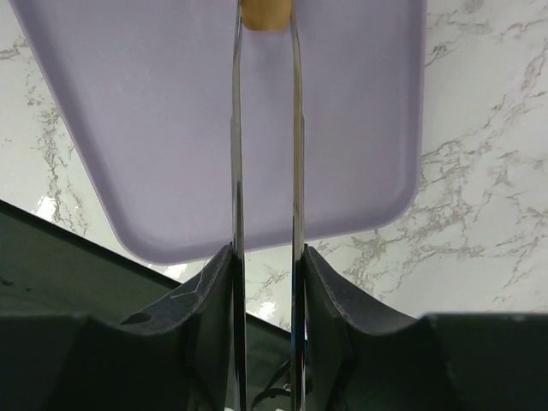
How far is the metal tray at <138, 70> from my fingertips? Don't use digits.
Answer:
Six inches
